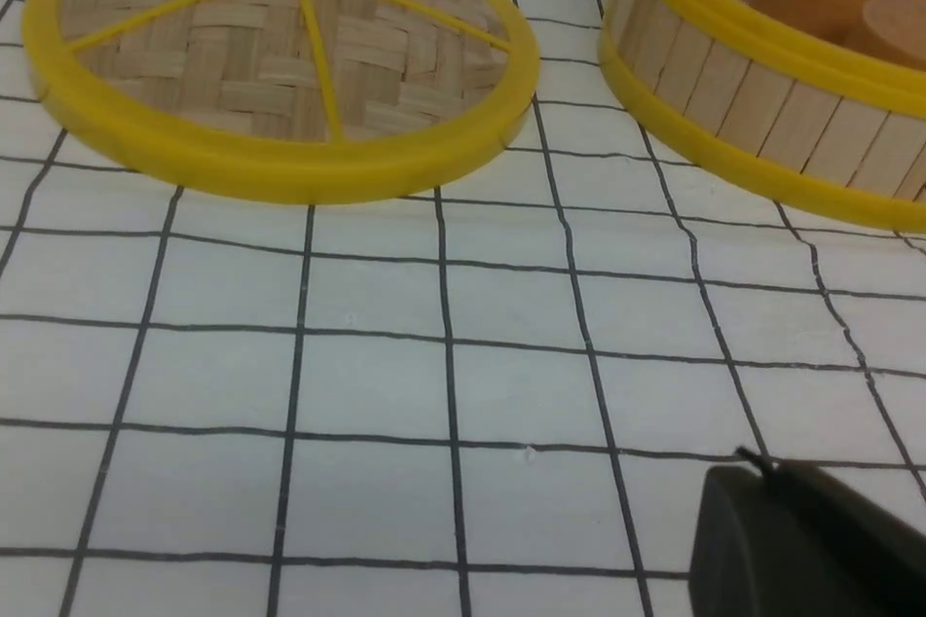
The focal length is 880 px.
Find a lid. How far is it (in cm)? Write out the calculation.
Pixel: (277, 74)
Edges: (32, 75), (537, 75)
Size in pixels = 537 − 32 = 505 px
Physical size ≈ 21.4 cm
Distance from the camera = focal length × physical size ÷ size in pixels = 880 × 21.4 ÷ 505 = 37.3 cm
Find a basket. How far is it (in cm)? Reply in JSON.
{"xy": [803, 132], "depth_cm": 36.0}
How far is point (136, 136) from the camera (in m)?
0.33
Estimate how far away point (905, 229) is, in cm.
38.0
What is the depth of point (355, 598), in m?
0.23
